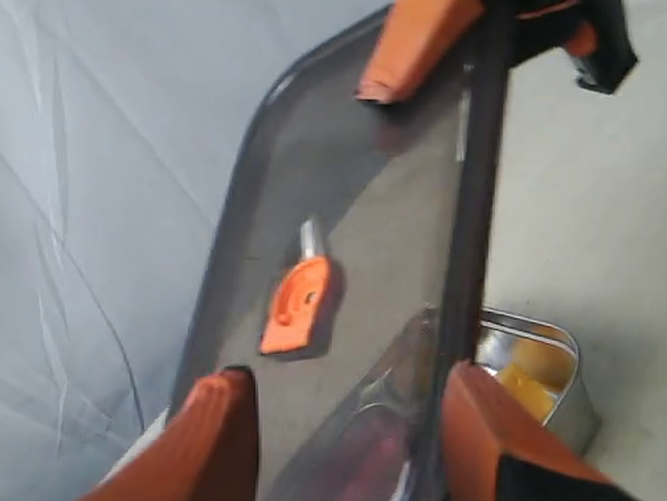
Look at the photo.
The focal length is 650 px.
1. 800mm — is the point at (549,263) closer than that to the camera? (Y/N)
Y
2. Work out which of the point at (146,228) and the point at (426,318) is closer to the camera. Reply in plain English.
That would be the point at (426,318).
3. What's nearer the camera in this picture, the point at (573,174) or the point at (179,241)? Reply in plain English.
I'd say the point at (573,174).
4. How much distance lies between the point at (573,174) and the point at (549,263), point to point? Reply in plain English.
Roughly 126mm in a straight line.
